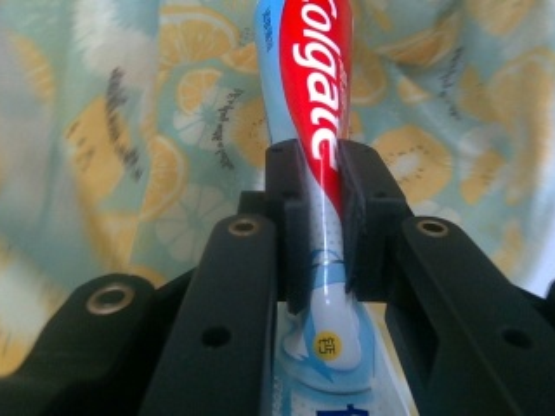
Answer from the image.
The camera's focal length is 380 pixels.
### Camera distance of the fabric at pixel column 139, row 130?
204 mm

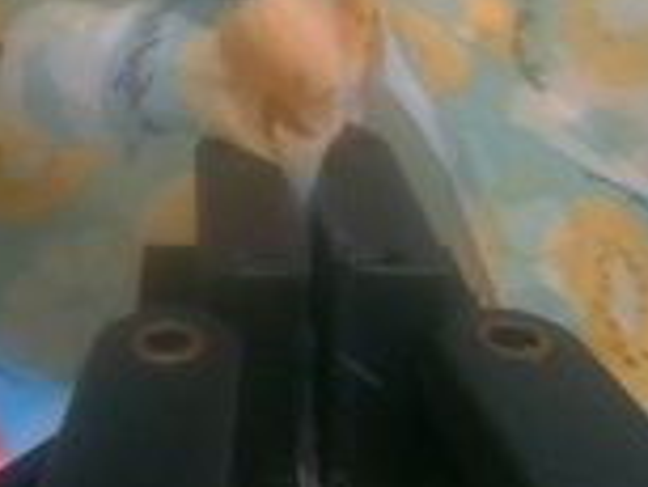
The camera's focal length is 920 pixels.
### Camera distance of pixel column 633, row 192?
225 mm

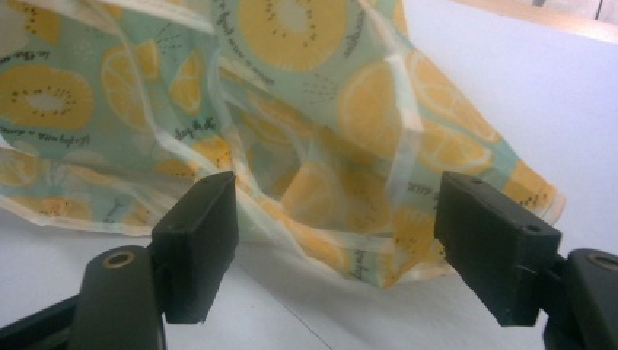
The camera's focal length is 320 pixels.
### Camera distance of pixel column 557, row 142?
232 mm

